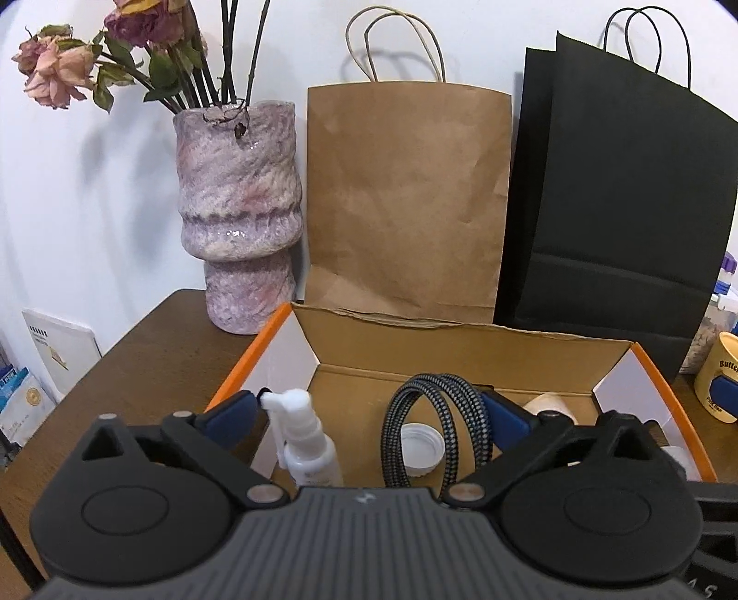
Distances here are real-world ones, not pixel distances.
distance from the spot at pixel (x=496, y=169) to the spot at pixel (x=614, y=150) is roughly 118 millimetres
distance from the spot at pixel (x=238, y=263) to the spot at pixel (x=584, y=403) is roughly 376 millimetres
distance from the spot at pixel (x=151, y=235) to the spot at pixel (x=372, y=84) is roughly 401 millimetres
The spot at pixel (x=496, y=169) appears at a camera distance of 293 millimetres.
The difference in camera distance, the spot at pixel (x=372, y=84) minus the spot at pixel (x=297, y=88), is -48 millimetres.
